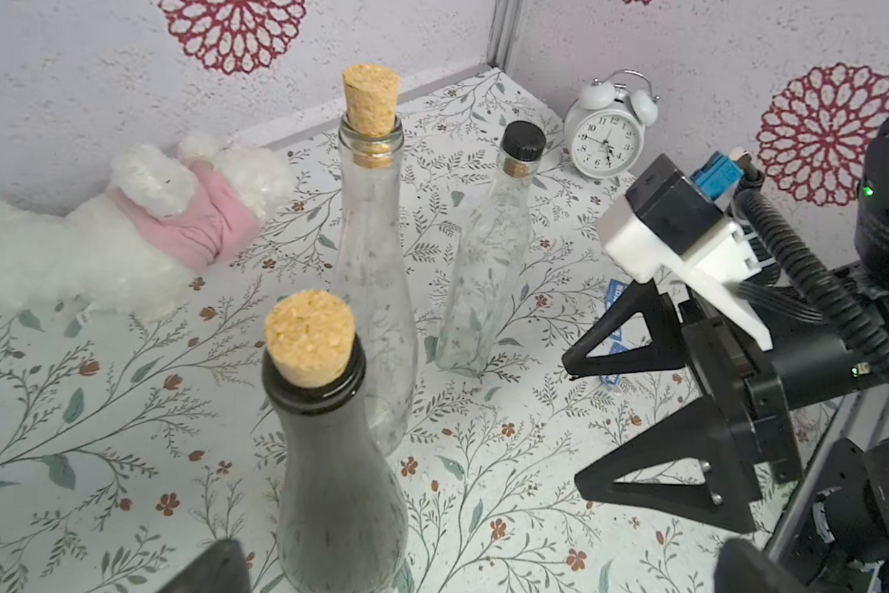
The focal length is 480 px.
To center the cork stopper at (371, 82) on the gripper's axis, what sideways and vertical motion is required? Left: 0.047 m; up: 0.069 m
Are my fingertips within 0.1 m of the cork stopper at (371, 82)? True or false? False
